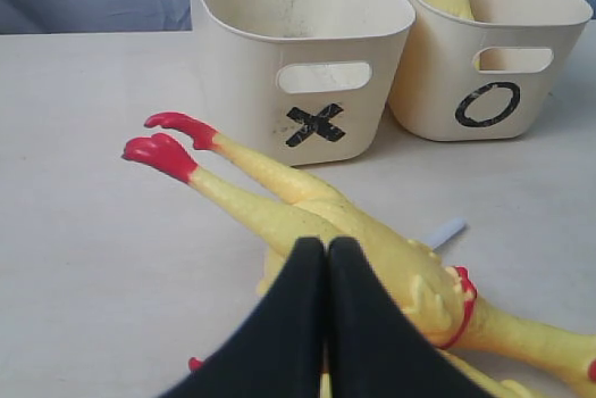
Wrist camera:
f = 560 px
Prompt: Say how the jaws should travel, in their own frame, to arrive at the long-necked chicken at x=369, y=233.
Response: 2.6cm right, then 10.1cm down, then 18.2cm forward

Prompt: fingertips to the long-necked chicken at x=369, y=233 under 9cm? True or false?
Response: false

